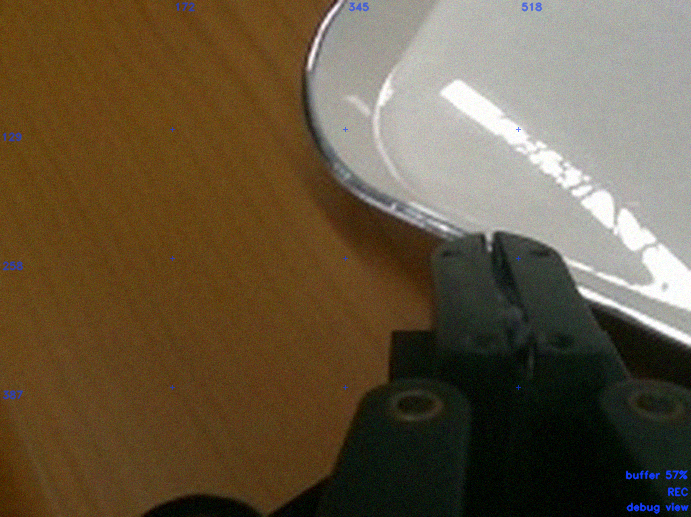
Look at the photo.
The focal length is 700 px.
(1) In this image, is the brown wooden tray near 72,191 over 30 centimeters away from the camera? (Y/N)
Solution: N
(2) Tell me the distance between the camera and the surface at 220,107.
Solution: Around 16 centimeters.
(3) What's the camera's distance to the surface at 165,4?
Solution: 18 centimeters or so.
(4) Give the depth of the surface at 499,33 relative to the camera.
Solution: Looks like 14 centimeters.
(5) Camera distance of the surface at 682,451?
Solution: Close to 6 centimeters.
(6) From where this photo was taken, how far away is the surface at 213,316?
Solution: 14 centimeters from the camera.
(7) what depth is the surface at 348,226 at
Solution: Looks like 14 centimeters.
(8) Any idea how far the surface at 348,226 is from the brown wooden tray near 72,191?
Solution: approx 7 centimeters
